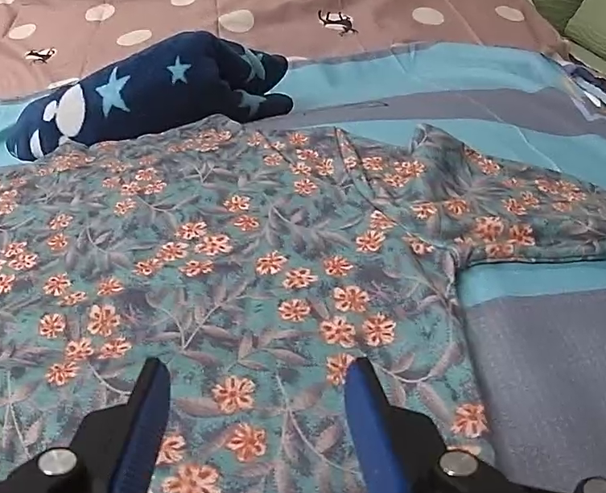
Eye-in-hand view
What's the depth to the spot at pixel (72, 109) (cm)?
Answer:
About 53.3 centimeters.
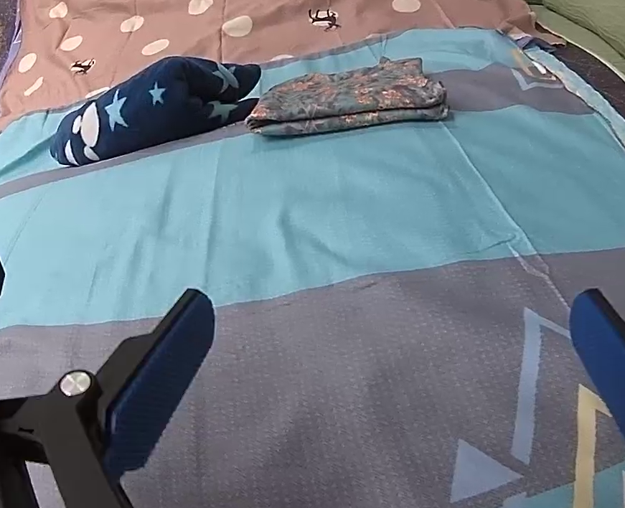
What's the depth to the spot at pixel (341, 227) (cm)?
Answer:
About 34.1 centimeters.
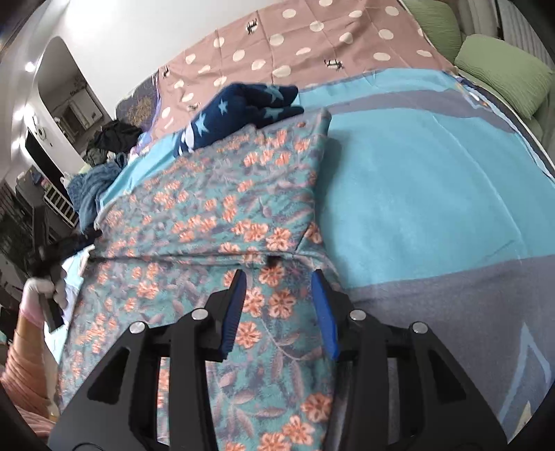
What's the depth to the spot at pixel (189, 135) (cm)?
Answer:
About 46.1 centimeters.
